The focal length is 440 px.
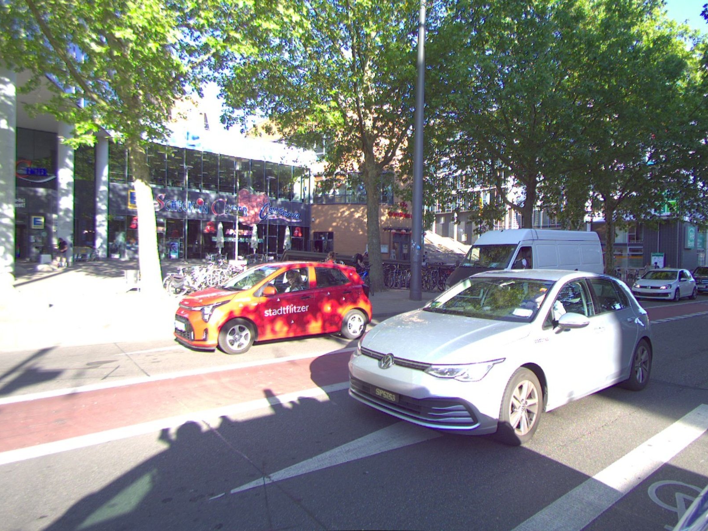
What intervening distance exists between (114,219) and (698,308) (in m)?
38.5

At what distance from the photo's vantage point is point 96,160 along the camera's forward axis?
3487 centimetres

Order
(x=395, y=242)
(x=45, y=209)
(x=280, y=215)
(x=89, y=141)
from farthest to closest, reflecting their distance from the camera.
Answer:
(x=395, y=242)
(x=280, y=215)
(x=45, y=209)
(x=89, y=141)

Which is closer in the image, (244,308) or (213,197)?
(244,308)

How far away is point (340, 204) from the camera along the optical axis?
45313mm

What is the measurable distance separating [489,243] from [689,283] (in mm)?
13149

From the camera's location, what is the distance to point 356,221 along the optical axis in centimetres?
4505

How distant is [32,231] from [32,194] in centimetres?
233

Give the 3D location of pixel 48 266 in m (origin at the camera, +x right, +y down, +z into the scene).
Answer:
(-16.43, 0.04, 24.52)

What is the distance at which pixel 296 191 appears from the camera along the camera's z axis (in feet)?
158

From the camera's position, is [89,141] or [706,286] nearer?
[89,141]

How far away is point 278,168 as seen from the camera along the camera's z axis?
44.4 metres

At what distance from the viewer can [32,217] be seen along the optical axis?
29.5 metres

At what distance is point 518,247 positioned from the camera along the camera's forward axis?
458 inches

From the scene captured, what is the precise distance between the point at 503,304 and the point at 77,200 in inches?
1477

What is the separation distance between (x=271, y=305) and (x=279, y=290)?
0.88 feet

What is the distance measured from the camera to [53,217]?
30393 mm

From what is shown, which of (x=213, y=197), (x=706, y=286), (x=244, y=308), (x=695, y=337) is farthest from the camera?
(x=213, y=197)

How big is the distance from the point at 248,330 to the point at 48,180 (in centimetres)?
3482

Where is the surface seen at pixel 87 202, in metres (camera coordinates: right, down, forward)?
(-20.83, -4.74, 35.48)

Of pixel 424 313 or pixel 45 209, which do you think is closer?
pixel 424 313

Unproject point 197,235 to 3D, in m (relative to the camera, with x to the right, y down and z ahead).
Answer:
(-15.04, -2.79, 43.01)

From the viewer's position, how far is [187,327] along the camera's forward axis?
717 centimetres
